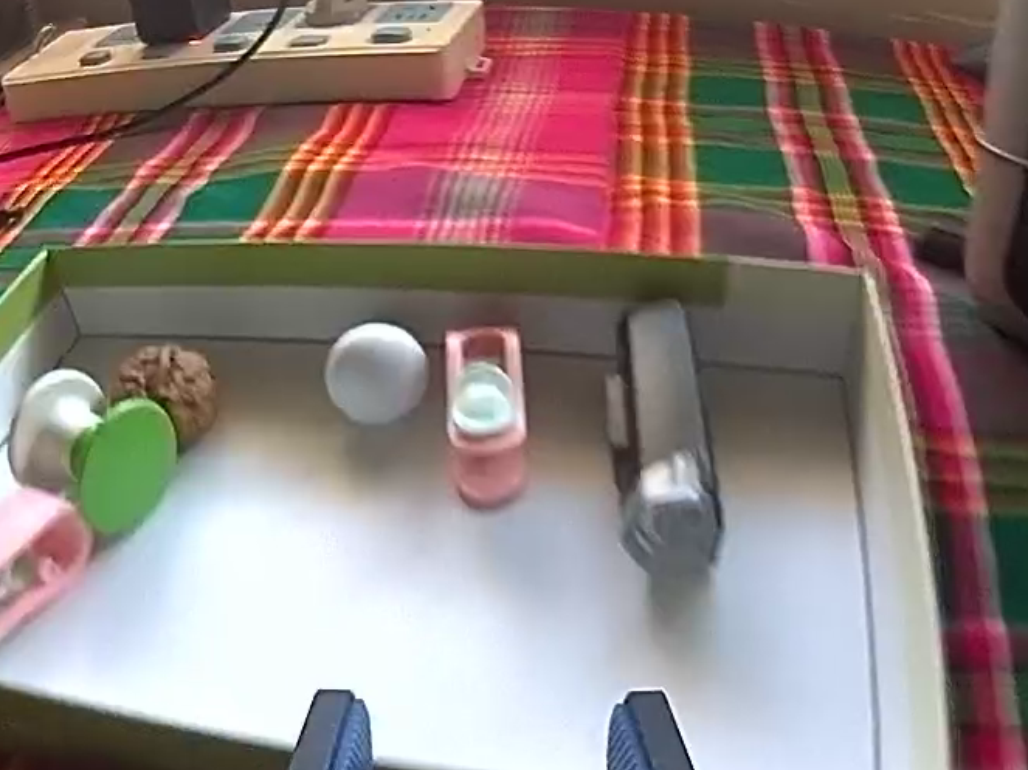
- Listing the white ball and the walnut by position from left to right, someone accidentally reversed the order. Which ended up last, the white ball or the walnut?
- The walnut.
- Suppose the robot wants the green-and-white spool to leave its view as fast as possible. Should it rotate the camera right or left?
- Right.
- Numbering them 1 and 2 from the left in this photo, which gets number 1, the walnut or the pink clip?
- The pink clip.
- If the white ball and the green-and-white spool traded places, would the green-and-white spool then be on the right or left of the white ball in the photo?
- Right.
